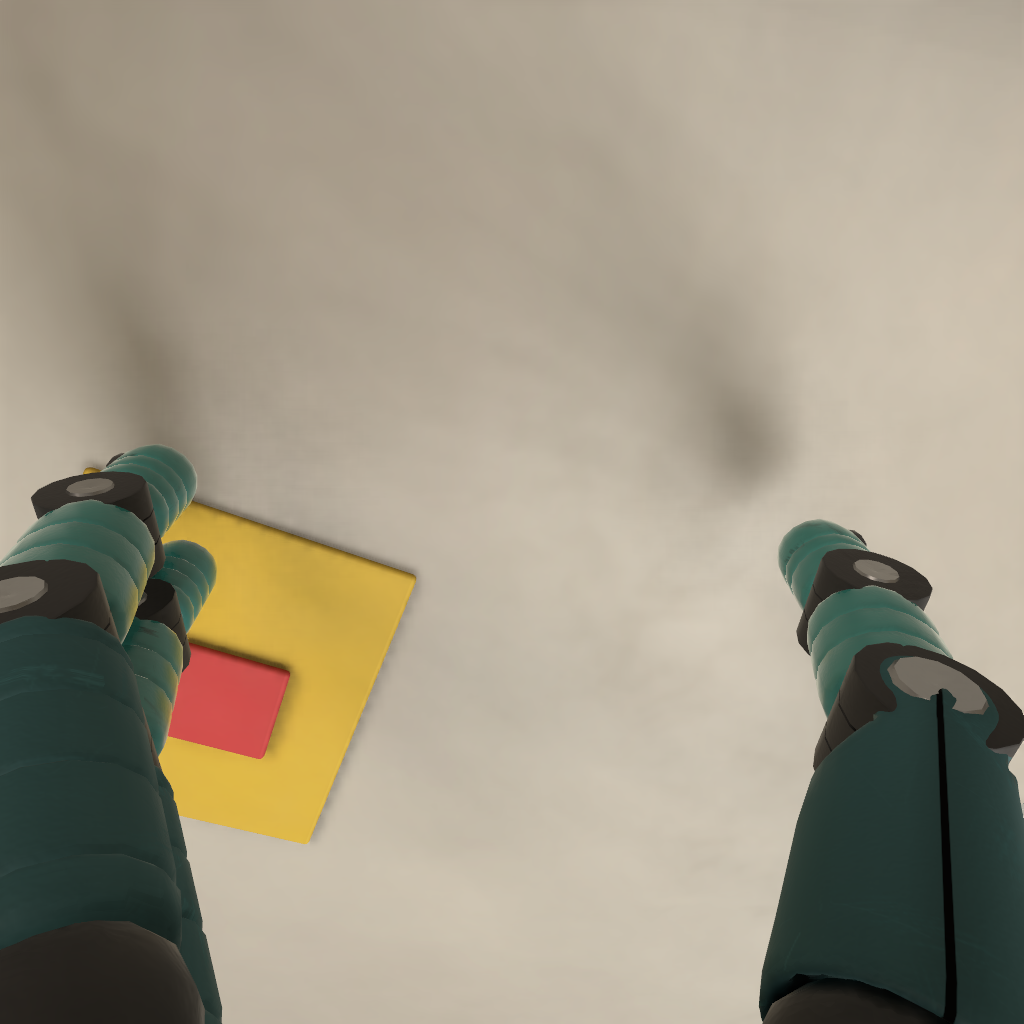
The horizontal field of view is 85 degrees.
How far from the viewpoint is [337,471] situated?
0.485 feet

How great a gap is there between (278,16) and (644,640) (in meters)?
0.174

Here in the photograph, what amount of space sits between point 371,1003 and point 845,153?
0.376m

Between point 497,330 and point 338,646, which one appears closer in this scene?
point 497,330

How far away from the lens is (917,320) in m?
0.134

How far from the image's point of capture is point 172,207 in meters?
0.120

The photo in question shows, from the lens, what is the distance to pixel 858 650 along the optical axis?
0.087 metres

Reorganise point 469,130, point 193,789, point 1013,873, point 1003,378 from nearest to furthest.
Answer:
point 1013,873 < point 469,130 < point 1003,378 < point 193,789

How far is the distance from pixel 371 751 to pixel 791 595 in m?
0.148

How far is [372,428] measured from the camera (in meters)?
0.143

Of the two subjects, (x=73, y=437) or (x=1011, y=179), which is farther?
(x=73, y=437)

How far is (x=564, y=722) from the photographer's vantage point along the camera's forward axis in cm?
19.0

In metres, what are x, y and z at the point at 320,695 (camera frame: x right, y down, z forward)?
(-0.061, 0.059, 0.179)

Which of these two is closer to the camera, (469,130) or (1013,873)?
(1013,873)

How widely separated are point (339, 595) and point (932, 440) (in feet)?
0.548

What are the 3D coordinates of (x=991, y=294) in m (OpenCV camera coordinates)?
(0.113, -0.051, 0.132)

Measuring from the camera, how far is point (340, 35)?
0.108m

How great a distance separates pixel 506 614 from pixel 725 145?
12.9 cm

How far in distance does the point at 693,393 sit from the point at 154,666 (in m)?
0.128

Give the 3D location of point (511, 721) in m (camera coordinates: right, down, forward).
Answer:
(0.000, 0.071, 0.190)

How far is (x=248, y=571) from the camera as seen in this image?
15.8 cm

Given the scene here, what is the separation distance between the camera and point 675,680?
183 mm

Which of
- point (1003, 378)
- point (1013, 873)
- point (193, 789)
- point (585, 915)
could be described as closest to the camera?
point (1013, 873)
